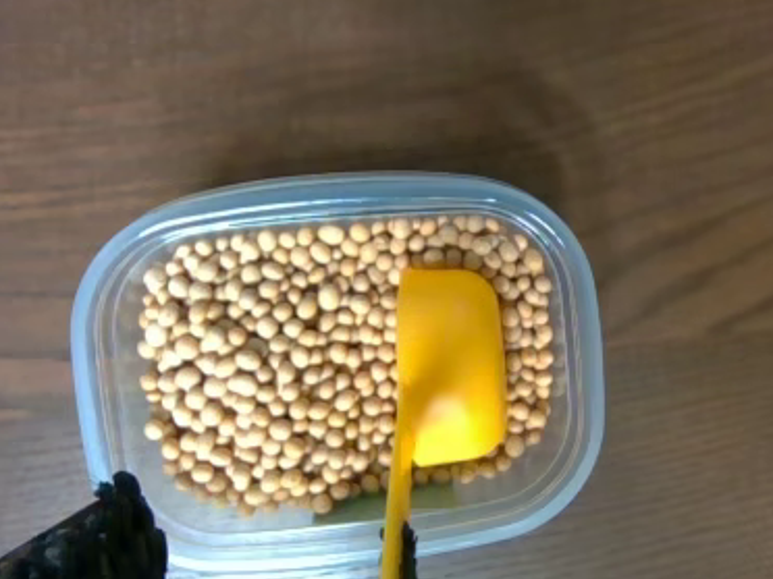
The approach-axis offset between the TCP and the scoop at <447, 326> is 11 centimeters.
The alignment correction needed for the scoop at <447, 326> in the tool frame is 1 centimeter left and 3 centimeters down.
